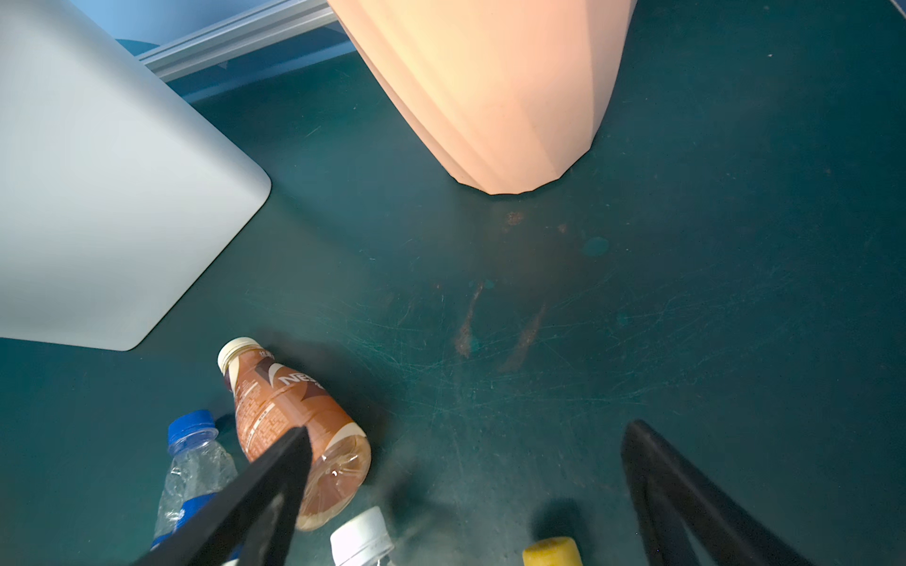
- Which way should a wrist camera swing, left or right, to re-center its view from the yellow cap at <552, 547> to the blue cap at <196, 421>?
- left
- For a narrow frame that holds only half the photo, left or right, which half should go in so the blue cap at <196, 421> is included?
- left
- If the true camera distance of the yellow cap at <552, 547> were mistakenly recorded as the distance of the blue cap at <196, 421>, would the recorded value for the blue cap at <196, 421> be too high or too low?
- too low
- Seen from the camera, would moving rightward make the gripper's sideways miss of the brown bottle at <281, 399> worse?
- yes
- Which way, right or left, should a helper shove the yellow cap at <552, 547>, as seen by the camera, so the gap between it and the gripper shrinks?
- left
